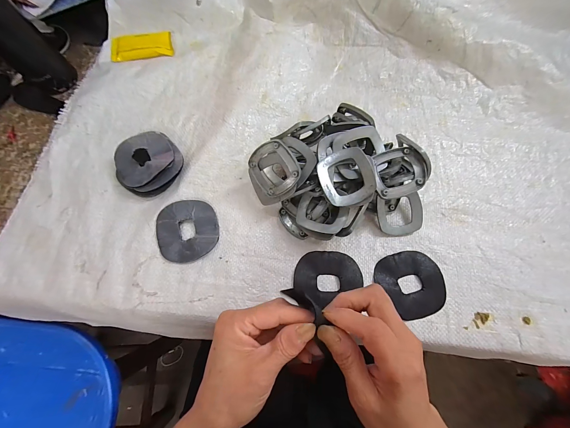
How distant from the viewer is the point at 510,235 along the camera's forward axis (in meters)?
0.324

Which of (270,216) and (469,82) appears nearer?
(270,216)

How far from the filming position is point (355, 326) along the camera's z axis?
7.03 inches

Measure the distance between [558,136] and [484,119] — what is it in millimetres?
103

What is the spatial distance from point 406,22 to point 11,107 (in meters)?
0.643

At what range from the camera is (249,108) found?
37.5 cm

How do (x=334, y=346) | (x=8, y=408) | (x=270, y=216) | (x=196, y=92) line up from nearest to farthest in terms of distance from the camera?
1. (x=334, y=346)
2. (x=270, y=216)
3. (x=196, y=92)
4. (x=8, y=408)

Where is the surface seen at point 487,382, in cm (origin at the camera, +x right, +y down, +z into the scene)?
(73.0, 60.6, 90.2)

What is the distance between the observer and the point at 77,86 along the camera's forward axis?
40.9 cm

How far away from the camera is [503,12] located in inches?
17.52

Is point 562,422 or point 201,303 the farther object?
point 562,422

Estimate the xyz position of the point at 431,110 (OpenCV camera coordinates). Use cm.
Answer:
(22.8, -16.1, 39.1)

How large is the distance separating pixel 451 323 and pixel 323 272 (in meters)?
0.158

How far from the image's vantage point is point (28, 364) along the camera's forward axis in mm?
510

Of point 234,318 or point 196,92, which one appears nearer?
point 234,318

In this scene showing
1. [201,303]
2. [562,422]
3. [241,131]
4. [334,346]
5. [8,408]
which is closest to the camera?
[334,346]

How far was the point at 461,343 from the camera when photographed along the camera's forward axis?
0.938 feet

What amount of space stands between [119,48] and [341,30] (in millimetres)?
378

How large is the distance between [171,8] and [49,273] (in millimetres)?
450

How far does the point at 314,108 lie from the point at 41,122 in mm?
429

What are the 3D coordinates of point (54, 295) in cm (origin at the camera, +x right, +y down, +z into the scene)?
(-27.9, 9.8, 30.3)

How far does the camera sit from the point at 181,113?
39.4 cm

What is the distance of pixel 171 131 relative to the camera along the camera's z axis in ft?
1.251
